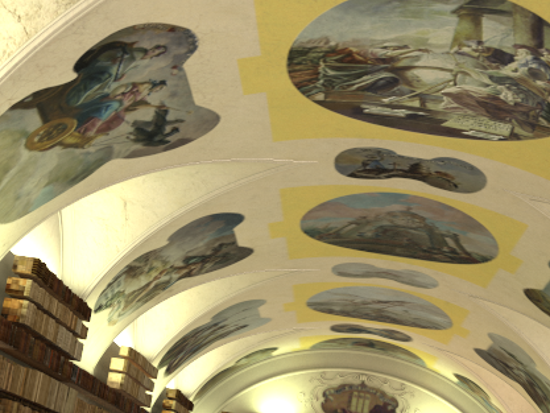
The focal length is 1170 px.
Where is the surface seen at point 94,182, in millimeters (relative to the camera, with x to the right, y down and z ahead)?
(-2481, -315, 16420)

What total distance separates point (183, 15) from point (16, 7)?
5.86 ft

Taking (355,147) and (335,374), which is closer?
(355,147)

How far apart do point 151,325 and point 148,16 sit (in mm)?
15822

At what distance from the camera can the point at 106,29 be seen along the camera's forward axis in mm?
12604

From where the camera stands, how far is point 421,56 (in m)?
14.2

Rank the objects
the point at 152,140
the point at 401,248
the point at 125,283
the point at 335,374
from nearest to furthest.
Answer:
the point at 152,140, the point at 125,283, the point at 401,248, the point at 335,374

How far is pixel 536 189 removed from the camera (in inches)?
694

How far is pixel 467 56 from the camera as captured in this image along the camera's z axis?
13950 mm

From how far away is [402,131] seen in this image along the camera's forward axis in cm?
1686

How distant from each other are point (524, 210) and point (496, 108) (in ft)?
12.8

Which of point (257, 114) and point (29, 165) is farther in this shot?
point (257, 114)

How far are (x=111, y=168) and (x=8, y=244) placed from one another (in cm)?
172

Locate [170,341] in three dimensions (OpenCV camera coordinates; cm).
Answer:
(-245, 319, 2773)

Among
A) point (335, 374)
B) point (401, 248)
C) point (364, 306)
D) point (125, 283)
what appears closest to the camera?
point (125, 283)

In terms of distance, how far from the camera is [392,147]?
57.7ft

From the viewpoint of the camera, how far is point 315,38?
1389 centimetres

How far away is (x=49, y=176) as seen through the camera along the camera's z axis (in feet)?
50.1

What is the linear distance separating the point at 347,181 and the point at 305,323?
1383 centimetres

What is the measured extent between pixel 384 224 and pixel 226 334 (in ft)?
33.1

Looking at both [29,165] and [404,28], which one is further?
[29,165]

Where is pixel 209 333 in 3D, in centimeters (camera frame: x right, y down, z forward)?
(-167, 322, 2975)

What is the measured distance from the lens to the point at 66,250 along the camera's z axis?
2012cm
